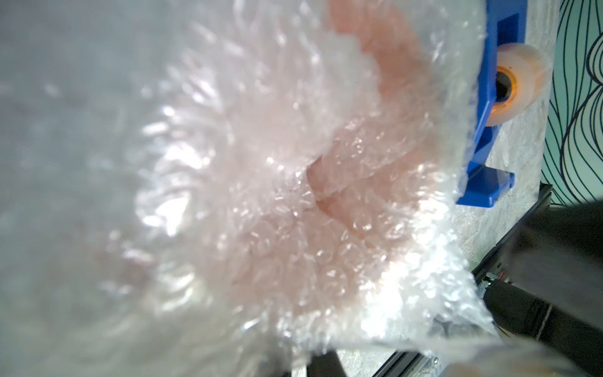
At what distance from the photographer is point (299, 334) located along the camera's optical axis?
0.220ft

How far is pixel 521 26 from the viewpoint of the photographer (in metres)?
0.149

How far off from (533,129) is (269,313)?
50.6 cm

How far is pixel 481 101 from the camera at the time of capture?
147 mm

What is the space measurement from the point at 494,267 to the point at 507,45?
0.372 metres

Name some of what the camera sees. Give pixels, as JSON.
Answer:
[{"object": "bubble wrap", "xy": [228, 196]}]

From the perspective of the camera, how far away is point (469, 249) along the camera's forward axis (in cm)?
32.8

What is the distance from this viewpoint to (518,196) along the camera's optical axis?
37.7cm

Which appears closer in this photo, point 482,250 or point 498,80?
point 498,80

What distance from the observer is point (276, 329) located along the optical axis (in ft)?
0.215

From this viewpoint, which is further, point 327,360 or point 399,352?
point 399,352

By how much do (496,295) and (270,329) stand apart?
44.4cm

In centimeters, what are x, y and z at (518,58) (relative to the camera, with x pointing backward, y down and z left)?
(-13.9, -8.3, -14.6)

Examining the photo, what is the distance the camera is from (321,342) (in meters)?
0.068

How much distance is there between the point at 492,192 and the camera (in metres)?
0.174

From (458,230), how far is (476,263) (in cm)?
11.0

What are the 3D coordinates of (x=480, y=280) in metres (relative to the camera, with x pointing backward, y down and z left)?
(-0.356, 0.140, -0.310)

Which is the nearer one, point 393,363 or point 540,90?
point 540,90
